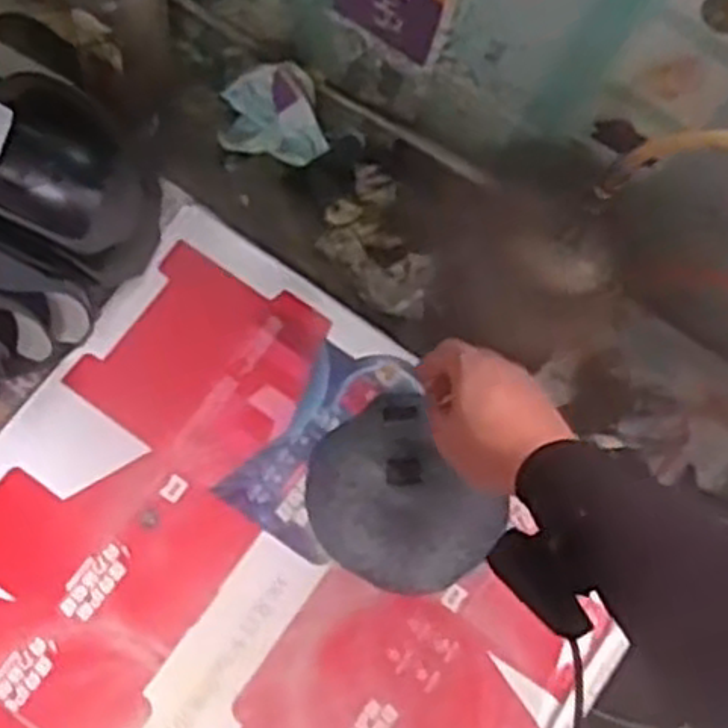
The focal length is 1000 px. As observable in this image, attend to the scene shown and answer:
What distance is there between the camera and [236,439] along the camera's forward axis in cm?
76.2

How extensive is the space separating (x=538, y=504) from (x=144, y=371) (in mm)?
338

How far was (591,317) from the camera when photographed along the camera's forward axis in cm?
81.2

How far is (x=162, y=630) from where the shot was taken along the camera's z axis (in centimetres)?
70.1

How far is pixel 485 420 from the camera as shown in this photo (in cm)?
64.4

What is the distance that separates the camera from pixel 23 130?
0.734 meters

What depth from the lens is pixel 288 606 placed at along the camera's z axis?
722mm

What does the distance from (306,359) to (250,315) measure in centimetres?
5.8

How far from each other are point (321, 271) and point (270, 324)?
0.208 feet

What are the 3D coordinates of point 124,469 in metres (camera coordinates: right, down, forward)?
(-0.183, 0.082, 0.741)

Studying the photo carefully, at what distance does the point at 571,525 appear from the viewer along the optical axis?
1.837 ft

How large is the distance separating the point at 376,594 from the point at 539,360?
0.747 ft

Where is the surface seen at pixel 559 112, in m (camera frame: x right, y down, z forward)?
(0.138, -0.179, 0.780)

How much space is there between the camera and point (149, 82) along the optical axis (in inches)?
32.36

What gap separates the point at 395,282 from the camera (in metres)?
0.838

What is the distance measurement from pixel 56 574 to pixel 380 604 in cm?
24.0

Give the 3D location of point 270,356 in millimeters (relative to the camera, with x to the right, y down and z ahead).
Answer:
(-76, -4, 793)

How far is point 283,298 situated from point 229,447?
0.133 m
